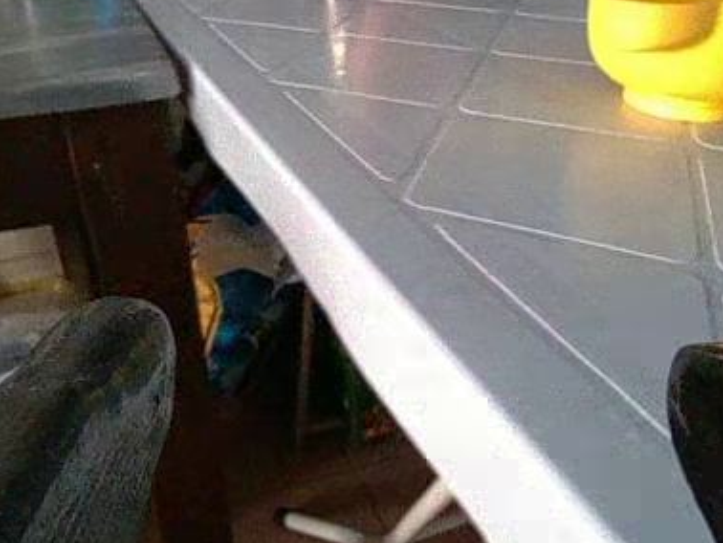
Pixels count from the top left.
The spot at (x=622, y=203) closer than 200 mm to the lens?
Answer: No
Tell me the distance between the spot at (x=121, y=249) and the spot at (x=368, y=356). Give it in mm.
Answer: 299
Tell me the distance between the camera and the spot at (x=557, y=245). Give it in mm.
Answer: 255
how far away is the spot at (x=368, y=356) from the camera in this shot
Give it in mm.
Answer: 254
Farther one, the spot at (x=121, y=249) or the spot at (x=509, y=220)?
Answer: spot at (x=121, y=249)
